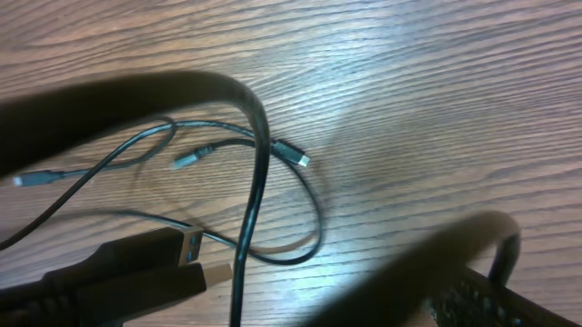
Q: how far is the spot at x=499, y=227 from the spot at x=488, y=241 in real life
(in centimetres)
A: Roughly 1.2 centimetres
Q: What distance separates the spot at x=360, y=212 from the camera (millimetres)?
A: Roughly 229 millimetres
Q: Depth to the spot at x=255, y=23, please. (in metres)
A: Roughly 0.221 metres
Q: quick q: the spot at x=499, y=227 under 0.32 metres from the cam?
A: Yes
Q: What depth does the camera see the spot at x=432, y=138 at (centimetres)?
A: Roughly 20.9 centimetres
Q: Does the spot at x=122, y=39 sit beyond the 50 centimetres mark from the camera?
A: No
